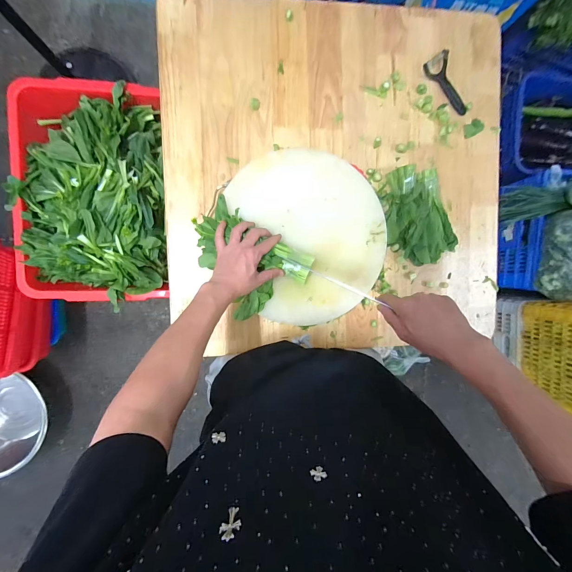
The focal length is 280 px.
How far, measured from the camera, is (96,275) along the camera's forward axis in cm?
73.4

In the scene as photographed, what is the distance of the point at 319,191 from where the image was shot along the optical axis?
595 mm

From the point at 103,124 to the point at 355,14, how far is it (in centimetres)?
65.5

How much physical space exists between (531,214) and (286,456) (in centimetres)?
132.2

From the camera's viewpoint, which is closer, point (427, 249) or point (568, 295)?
point (427, 249)

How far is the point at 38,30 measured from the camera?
47.33 inches

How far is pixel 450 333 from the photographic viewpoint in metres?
0.370

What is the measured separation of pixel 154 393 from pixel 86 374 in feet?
4.356

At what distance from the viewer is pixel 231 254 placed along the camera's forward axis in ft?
1.660

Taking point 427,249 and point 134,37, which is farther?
point 134,37

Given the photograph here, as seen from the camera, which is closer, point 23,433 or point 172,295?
point 172,295

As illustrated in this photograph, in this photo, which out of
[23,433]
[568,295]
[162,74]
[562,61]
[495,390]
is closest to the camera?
[495,390]

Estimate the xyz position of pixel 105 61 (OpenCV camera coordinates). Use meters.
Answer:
(-0.789, -0.982, 1.222)

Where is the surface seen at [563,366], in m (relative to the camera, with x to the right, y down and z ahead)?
(0.985, 0.286, 0.992)

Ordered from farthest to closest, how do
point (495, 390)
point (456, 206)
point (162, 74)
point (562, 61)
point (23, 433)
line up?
point (23, 433), point (562, 61), point (456, 206), point (162, 74), point (495, 390)

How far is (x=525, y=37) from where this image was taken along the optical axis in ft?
3.606

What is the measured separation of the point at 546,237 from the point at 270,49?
115.9 centimetres

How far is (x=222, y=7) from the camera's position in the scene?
1.927 feet

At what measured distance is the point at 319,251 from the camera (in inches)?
23.72

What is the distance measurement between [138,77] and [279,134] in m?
1.117

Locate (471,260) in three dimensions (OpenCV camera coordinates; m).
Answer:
(0.454, -0.063, 0.683)

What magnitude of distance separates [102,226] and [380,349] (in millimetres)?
1247

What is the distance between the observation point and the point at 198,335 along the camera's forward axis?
395 mm
